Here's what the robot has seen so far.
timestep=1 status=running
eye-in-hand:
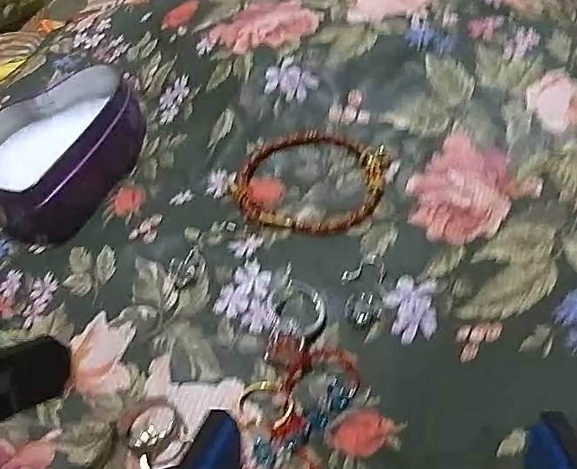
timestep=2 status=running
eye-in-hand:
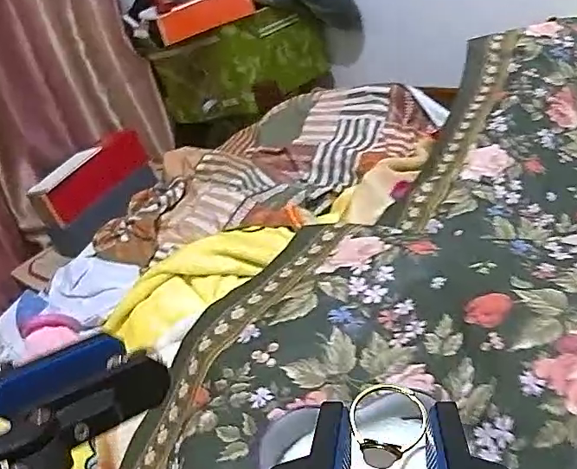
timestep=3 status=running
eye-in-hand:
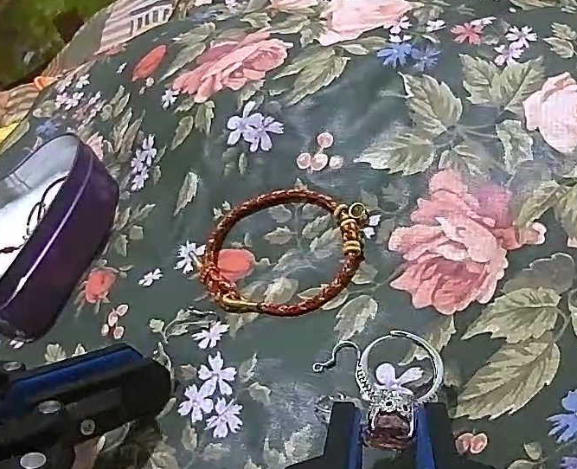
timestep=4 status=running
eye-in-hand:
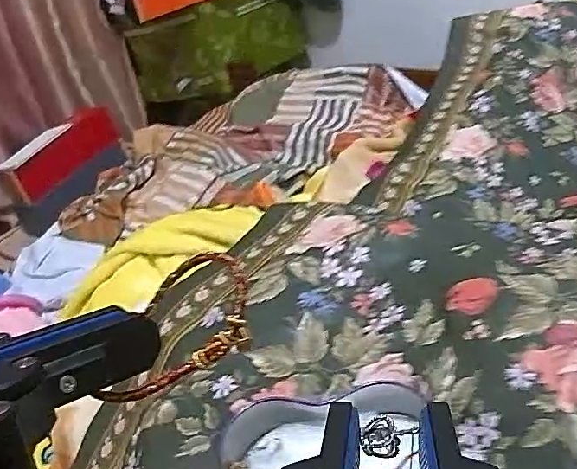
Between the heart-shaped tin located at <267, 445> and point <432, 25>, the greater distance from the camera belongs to point <432, 25>.
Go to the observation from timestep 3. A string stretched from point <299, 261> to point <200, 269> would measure 0.041 m.
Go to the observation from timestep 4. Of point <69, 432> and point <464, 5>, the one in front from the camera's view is point <69, 432>.
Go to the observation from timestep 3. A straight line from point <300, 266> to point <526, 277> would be 0.084 m long.
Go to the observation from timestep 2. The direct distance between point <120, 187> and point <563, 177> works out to 0.970 m.
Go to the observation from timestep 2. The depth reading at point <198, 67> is 1.636 m.
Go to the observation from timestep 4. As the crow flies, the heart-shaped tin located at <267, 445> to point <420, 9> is 1.568 m.
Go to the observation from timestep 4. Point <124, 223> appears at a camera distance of 0.829 m.
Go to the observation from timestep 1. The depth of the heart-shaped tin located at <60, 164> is 0.226 m.
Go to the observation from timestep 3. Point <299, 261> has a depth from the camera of 0.201 m.
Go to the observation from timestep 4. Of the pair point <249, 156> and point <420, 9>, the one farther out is point <420, 9>.
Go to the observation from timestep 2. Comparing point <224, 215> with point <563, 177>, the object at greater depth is point <224, 215>.
